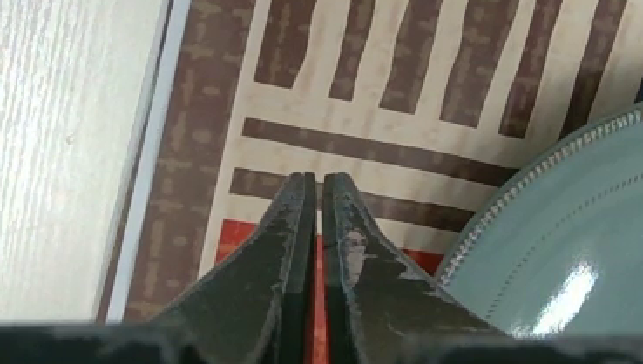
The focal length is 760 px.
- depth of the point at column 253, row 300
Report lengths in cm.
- Around 8.7 centimetres.
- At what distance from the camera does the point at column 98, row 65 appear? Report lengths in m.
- Estimated at 0.230 metres.
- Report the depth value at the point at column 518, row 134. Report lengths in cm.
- Roughly 26.1 centimetres from the viewpoint.
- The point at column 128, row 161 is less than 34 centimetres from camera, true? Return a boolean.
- true
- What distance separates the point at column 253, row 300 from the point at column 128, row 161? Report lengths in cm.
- I get 16.5 centimetres.
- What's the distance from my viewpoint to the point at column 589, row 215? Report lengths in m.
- Roughly 0.266 metres.
